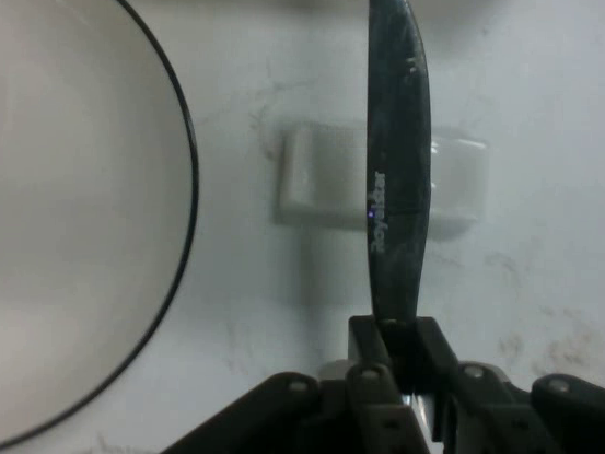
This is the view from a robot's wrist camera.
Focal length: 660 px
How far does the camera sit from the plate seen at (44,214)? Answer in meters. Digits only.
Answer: 0.234
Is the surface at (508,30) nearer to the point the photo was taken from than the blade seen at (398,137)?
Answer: no
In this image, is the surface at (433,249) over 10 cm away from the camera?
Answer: yes
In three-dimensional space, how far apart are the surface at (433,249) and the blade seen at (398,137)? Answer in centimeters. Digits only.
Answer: 8.1
